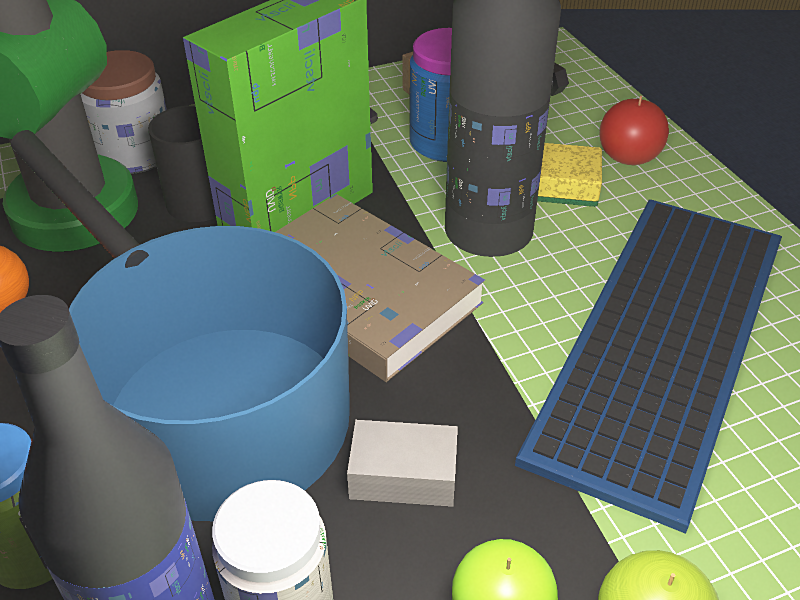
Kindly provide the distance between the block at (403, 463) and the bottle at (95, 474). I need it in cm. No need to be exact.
28 centimeters
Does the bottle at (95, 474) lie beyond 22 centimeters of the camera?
Yes
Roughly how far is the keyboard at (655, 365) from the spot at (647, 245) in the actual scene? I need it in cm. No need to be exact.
15 centimeters
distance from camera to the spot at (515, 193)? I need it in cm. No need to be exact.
81 centimeters
